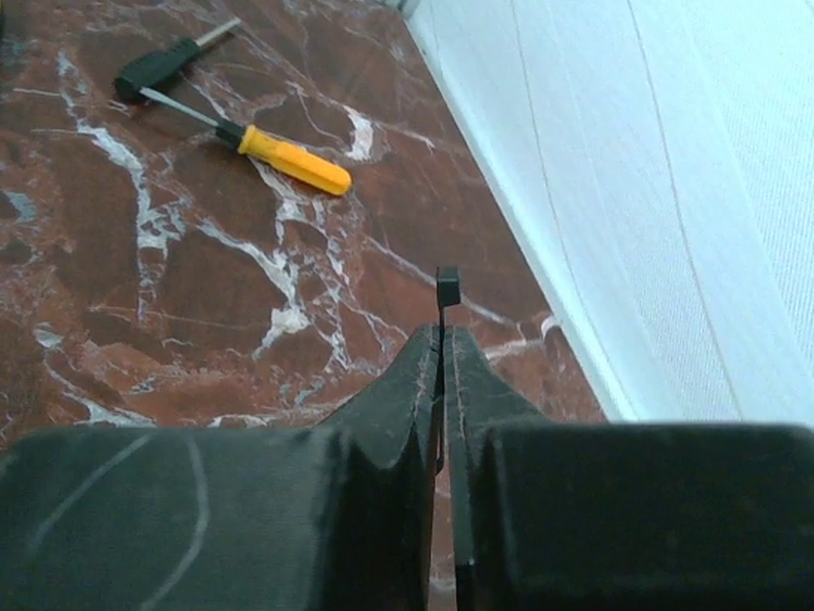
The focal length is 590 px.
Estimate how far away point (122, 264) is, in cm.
27.2
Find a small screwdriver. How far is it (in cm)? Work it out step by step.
Position in the image: (291, 160)
Edge pixels: (141, 91), (350, 186)
Apparent span = √((350 - 141)² + (186 - 91)²) = 230 px
Real span ≈ 13.1 cm
Distance = focal length · real span / apparent span = 590 · 13.1 / 230 = 33.6 cm
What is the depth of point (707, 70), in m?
0.395
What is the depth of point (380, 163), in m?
0.441
